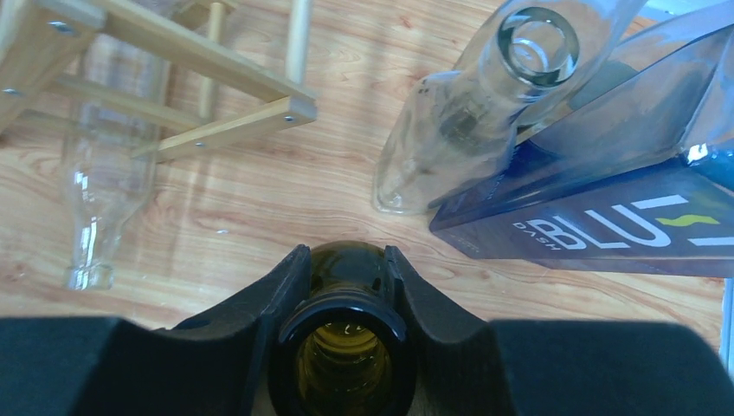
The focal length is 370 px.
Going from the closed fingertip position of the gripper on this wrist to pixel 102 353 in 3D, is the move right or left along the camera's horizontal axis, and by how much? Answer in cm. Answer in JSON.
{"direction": "left", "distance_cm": 1.8}

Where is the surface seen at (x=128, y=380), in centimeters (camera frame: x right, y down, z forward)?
(-2.4, 1.8, 3.7)

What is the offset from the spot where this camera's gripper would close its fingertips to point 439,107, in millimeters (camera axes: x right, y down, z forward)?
(41, -65, 25)

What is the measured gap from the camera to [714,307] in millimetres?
389

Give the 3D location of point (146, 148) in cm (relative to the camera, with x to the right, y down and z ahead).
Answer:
(-17.2, -4.5, 29.3)

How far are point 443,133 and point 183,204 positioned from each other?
27.8 centimetres

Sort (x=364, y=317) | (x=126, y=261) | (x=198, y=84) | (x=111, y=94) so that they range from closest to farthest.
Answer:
(x=364, y=317), (x=111, y=94), (x=126, y=261), (x=198, y=84)

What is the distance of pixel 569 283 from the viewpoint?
14.91 inches

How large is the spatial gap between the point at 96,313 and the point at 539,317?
0.420m

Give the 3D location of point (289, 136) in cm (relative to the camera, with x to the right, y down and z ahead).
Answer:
(-7.4, -6.9, 37.2)

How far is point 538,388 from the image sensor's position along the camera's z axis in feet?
0.098

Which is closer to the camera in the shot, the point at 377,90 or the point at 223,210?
the point at 223,210

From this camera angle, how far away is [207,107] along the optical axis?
0.276 metres

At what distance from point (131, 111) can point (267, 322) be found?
0.225 meters

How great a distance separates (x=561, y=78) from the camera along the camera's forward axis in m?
0.124

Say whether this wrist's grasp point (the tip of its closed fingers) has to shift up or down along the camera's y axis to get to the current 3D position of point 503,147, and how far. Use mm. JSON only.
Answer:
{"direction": "up", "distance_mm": 47}

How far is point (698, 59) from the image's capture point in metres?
0.122

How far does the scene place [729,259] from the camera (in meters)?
0.134

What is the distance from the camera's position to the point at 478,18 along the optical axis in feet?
1.354

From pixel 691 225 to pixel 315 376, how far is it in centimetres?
13.5

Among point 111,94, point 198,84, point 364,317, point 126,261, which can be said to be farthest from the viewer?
point 198,84

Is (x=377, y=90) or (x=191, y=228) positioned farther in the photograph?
(x=377, y=90)

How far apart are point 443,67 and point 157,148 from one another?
29.1 cm

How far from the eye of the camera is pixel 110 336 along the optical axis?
1.36 inches

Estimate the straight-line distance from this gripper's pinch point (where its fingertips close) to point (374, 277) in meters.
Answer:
0.020

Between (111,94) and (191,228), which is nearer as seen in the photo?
(111,94)

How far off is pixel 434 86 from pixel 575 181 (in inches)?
3.02
